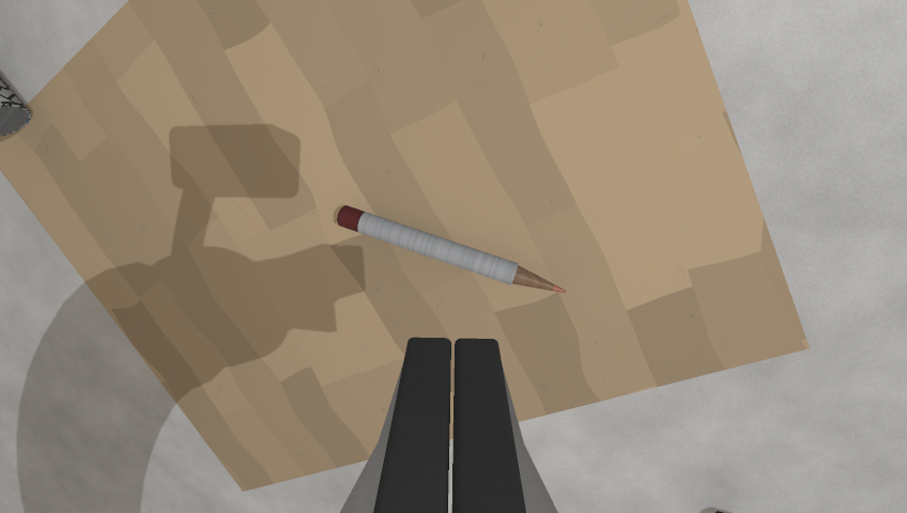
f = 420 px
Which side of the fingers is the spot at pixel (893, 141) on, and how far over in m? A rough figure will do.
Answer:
0.16 m to the right.
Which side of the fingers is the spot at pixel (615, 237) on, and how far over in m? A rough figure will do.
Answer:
0.07 m to the right.
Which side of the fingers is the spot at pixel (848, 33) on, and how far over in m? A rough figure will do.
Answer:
0.14 m to the right.
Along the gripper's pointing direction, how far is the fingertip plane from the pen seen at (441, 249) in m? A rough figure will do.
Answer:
0.11 m.
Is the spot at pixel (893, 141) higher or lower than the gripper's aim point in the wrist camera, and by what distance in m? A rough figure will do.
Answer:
0.05 m up.
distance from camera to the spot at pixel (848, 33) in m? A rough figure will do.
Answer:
0.15 m.
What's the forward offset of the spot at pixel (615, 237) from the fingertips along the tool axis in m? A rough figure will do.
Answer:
0.10 m.
